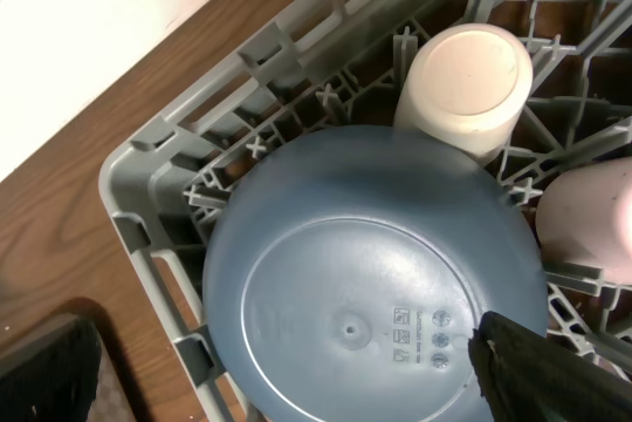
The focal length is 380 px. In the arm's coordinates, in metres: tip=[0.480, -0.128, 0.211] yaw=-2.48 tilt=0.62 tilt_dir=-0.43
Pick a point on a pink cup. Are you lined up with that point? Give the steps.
Pink cup: at (596, 215)
Where the gripper would land if it went straight down: (341, 302)
Gap right in the image ≈ 0.118 m
Gap up in the image ≈ 0.042 m
Image right, in the arm's axes = (cos(yaw), sin(yaw)) = (cos(-2.48), sin(-2.48)) = (-0.789, -0.614)
Image up, in the arm's axes = (-sin(yaw), cos(yaw)) = (0.614, -0.789)
Move = gap right × image right + gap up × image up = 0.118 × (-0.789, -0.614) + 0.042 × (0.614, -0.789) = (-0.067, -0.106) m
New position = tip + move = (0.480, -0.128) + (-0.067, -0.106) = (0.413, -0.234) m
Distance to move = √((-0.067)² + (-0.106)²) = 0.125 m
Lined up (within 0.02 m)? 0.125 ≥ 0.02, so no
